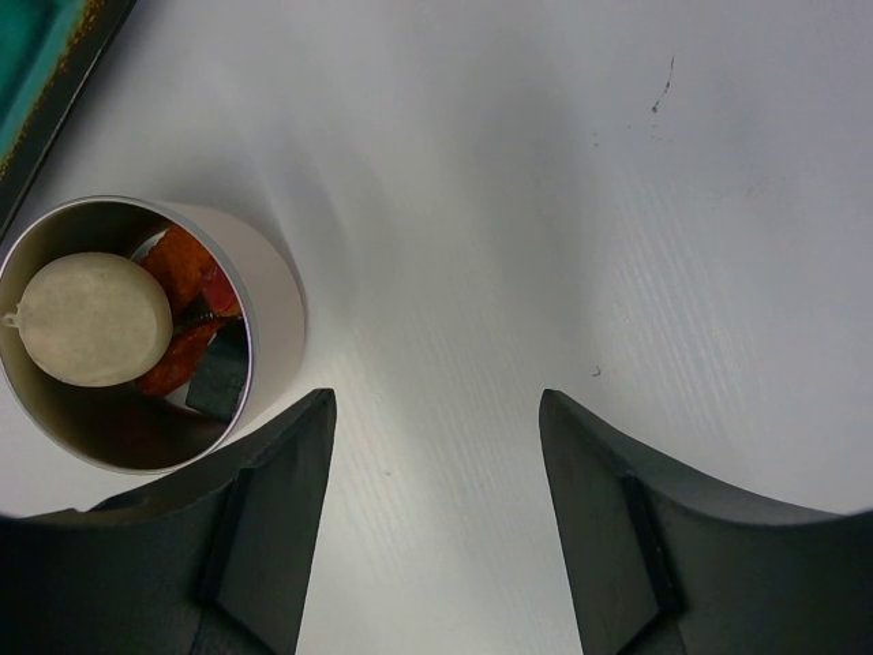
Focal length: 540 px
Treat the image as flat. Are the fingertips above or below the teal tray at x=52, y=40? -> below
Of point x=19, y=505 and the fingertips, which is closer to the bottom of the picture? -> point x=19, y=505
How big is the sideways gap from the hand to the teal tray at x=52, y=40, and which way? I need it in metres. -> left by 0.179 m
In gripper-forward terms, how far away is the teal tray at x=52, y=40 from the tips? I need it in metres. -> approximately 0.182 m
